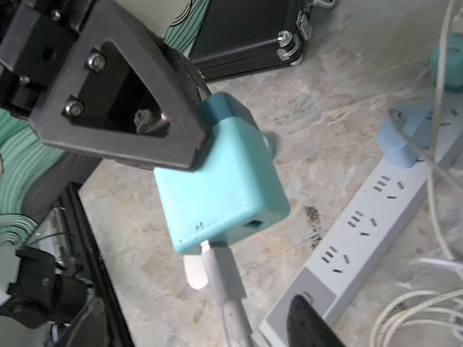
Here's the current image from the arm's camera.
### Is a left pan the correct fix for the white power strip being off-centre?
no

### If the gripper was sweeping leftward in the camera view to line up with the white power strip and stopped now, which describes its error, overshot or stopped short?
overshot

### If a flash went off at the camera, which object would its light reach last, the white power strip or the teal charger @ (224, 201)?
the white power strip

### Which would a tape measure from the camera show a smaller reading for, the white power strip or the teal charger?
the teal charger

